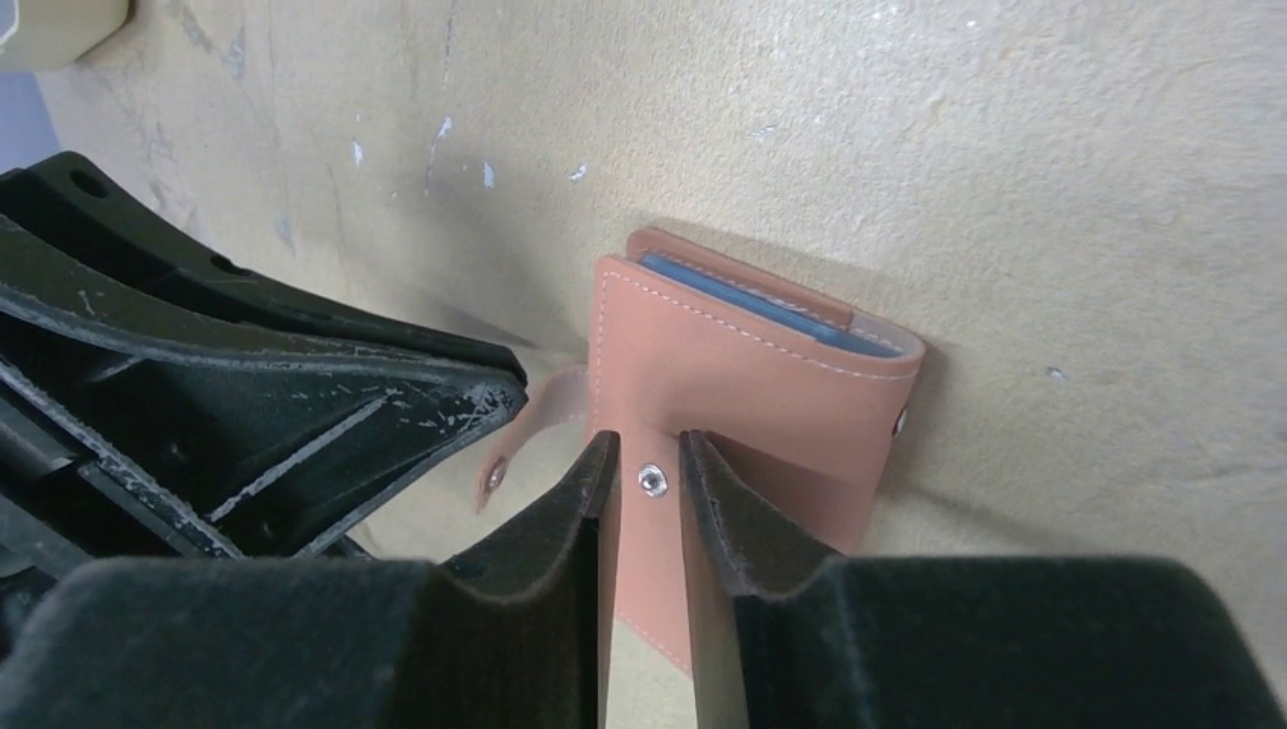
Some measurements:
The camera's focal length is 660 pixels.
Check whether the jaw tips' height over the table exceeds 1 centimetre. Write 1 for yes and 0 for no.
1.

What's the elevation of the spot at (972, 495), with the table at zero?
The spot at (972, 495) is 0.0 centimetres above the table.

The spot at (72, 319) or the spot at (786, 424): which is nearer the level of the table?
The one that's lower is the spot at (786, 424).

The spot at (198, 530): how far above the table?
Measured up from the table, the spot at (198, 530) is at 9.7 centimetres.

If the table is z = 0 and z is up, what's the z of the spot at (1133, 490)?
Measured up from the table, the spot at (1133, 490) is at 0.0 centimetres.

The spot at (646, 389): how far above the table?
The spot at (646, 389) is 1.7 centimetres above the table.

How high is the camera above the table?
The camera is 12.6 centimetres above the table.

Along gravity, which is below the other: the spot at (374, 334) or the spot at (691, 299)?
Of the spot at (374, 334) and the spot at (691, 299), the spot at (691, 299) is lower.

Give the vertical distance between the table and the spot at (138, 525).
The spot at (138, 525) is 10.5 centimetres above the table.

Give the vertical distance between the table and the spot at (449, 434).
Relative to the table, the height of the spot at (449, 434) is 4.1 centimetres.

